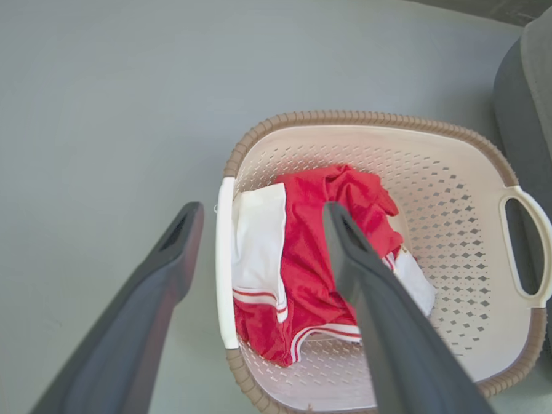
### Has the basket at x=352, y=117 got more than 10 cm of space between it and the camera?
Yes

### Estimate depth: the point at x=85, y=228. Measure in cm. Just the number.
29.3

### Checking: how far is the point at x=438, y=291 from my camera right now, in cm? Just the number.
35.2

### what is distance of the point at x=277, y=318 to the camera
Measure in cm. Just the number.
25.4

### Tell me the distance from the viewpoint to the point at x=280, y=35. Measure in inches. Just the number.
16.1

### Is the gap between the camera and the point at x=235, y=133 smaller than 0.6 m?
Yes

